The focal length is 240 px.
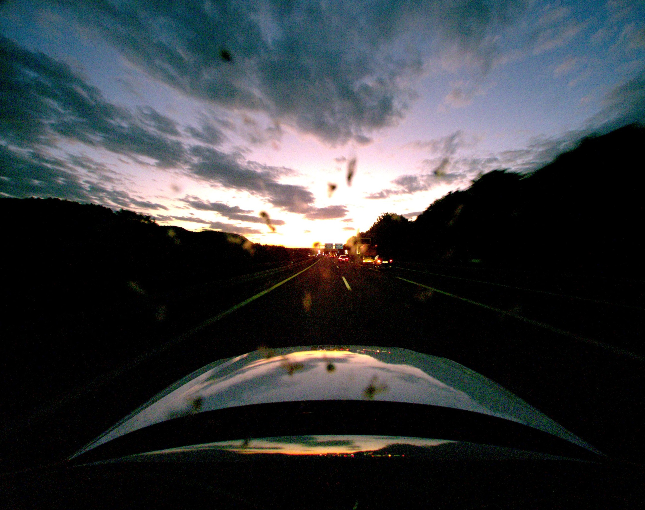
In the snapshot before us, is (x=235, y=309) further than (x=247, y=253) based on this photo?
No

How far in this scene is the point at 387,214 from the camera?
3036 inches

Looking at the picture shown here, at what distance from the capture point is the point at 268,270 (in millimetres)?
15079

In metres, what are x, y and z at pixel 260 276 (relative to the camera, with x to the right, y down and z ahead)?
(-3.45, 1.14, 12.46)

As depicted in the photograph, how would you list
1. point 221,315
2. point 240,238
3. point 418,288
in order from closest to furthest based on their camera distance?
1. point 221,315
2. point 418,288
3. point 240,238

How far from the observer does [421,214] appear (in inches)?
2175

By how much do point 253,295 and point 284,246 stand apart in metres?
12.5

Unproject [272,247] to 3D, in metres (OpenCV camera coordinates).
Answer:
(-4.66, -0.55, 20.64)

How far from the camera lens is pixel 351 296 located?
353 inches

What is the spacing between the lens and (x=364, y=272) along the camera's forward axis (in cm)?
2202

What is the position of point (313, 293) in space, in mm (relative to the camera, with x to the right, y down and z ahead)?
(-572, 1617, 10012)

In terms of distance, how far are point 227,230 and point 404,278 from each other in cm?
1074

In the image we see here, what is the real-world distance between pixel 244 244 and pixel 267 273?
2.93m

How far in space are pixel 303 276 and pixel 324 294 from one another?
931 cm

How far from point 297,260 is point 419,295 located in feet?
66.1

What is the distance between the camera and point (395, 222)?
69.8 metres

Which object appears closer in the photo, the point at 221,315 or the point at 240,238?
the point at 221,315

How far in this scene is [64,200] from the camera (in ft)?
259

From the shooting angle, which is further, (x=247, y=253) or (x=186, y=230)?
(x=247, y=253)

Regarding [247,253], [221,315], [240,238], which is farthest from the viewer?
[247,253]

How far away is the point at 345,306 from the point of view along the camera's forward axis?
7235mm

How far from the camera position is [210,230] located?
35.7ft

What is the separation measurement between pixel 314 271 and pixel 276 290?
12728mm
